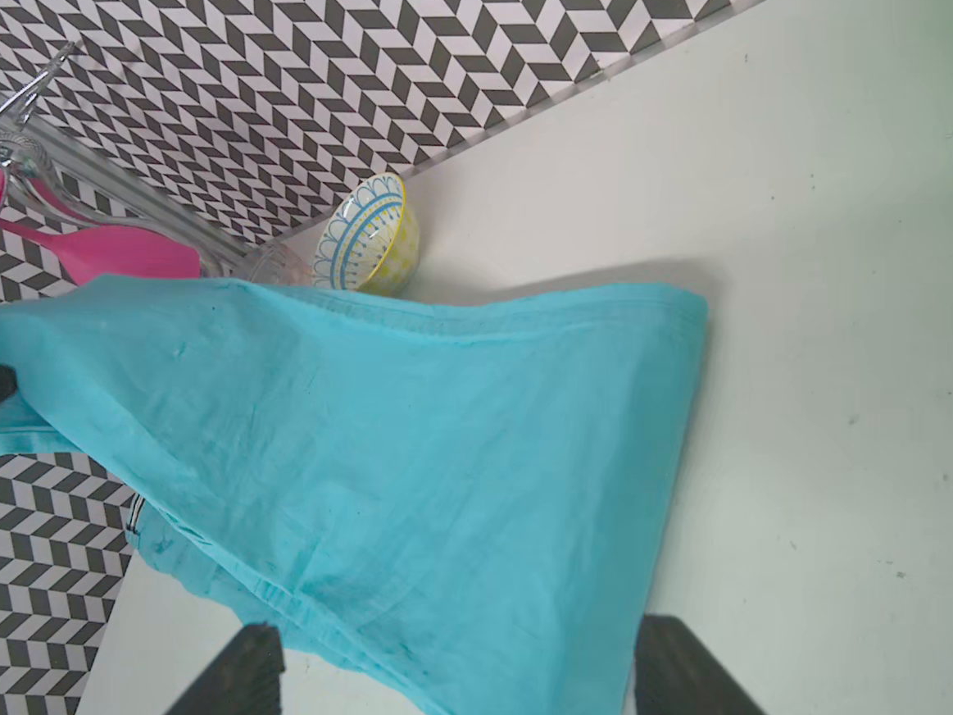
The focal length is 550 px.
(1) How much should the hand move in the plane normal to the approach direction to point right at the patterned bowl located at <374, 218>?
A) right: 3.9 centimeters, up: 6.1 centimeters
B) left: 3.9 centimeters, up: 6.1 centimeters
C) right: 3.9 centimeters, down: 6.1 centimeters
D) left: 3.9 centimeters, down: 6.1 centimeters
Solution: D
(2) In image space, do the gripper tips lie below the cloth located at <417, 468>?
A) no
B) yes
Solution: B
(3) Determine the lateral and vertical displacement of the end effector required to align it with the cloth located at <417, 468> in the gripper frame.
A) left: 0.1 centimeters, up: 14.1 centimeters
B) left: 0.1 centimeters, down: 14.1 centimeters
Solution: B
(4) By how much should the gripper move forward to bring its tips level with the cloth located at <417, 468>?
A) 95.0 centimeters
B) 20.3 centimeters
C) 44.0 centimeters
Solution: B
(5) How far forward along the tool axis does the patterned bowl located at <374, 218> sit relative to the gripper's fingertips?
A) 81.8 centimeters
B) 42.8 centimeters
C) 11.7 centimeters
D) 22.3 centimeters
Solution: B
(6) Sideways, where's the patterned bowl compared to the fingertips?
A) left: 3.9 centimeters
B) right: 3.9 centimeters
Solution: A
